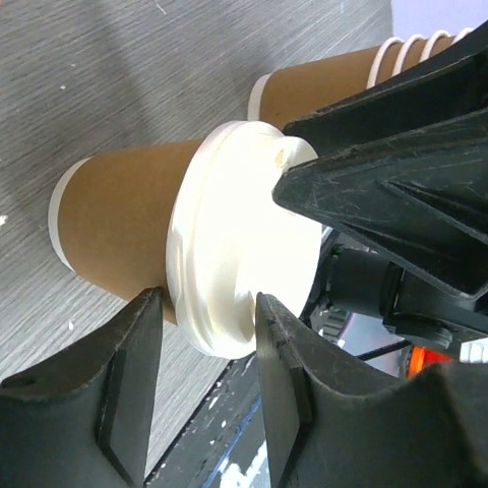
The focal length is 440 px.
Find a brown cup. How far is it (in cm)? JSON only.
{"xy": [114, 200], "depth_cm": 16.4}
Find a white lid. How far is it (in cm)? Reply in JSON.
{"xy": [242, 244], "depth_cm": 14.0}
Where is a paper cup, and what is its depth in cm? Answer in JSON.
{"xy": [305, 86], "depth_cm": 27.6}
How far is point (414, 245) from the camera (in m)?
0.159
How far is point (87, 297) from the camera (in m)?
0.222
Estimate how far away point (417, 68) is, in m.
0.162
